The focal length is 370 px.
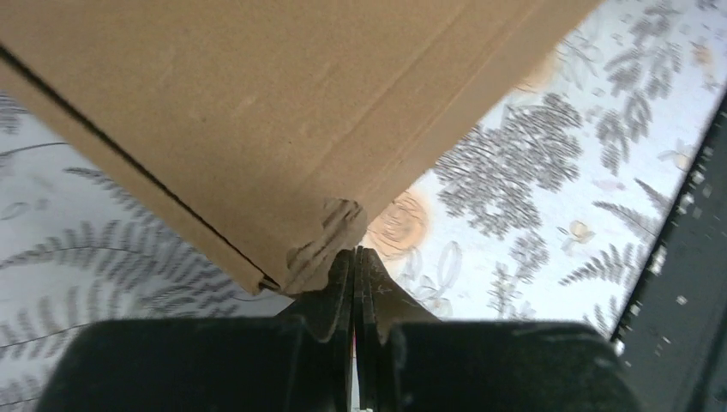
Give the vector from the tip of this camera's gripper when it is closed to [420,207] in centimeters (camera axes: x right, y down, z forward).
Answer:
(2.6, -2.0, 1.3)

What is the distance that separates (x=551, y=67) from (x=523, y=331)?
0.618 feet

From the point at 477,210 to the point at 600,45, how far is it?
0.374 ft

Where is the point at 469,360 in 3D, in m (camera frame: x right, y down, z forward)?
(0.009, 0.013, 0.031)

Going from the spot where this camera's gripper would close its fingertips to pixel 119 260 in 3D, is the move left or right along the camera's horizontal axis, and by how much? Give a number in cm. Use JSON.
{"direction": "left", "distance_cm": 9.2}

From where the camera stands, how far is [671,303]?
0.18 metres

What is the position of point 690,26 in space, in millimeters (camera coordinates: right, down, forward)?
(179, -101, 201)

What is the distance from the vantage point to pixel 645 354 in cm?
17.2

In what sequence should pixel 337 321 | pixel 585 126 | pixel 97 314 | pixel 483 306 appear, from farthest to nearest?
pixel 585 126
pixel 483 306
pixel 97 314
pixel 337 321

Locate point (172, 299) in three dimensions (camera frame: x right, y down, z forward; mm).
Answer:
(-74, 35, 141)

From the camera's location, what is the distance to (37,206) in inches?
5.38

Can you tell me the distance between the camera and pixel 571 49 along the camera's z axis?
0.19 metres

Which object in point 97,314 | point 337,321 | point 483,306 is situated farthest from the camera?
point 483,306

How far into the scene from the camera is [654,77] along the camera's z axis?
7.60 inches

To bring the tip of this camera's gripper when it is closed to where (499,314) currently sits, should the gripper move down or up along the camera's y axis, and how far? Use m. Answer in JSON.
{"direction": "down", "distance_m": 0.028}

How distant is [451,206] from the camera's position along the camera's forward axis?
0.541ft

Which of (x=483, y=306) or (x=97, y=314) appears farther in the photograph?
(x=483, y=306)

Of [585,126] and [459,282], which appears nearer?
[459,282]

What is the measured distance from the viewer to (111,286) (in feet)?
0.45

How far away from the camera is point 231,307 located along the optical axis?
0.14m

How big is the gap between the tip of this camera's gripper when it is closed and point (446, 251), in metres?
0.04

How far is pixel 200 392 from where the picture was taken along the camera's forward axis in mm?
29

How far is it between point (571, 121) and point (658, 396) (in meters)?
0.14

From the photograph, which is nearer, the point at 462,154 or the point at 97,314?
the point at 97,314

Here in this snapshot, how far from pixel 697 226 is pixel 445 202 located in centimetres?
13.5

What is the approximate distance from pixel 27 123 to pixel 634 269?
0.27 m

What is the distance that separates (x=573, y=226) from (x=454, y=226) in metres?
0.06
